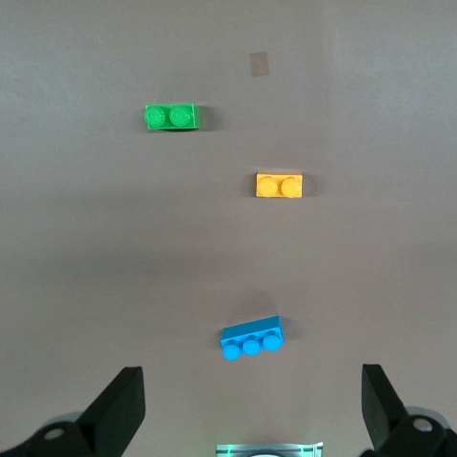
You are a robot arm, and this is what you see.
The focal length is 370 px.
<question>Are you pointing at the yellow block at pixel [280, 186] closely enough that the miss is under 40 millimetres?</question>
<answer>no</answer>
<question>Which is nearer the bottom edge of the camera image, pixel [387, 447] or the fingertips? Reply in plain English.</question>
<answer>Pixel [387, 447] is nearer the bottom of the camera image than the fingertips.</answer>
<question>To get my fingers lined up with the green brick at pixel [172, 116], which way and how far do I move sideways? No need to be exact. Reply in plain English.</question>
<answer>123 millimetres left, approximately.</answer>
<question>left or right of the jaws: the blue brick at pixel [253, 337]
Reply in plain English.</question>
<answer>The answer is left.</answer>
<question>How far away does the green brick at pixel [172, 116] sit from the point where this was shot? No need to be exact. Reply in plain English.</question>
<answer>About 465 millimetres.</answer>
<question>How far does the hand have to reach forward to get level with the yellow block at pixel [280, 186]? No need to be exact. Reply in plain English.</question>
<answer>I'd say 351 millimetres.</answer>
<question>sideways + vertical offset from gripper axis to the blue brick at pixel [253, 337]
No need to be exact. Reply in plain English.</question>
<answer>It's 28 millimetres left and 134 millimetres down.</answer>
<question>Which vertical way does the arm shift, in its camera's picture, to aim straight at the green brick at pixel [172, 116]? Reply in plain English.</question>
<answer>Looks like up.</answer>
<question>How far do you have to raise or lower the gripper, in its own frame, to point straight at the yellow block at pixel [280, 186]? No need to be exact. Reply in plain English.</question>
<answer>It's 95 millimetres up.</answer>
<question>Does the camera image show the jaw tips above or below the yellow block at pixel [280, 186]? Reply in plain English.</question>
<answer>In the camera image, the jaw tips are below the yellow block at pixel [280, 186].</answer>
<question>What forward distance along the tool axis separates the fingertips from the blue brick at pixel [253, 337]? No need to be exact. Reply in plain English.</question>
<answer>Around 394 millimetres to go.</answer>
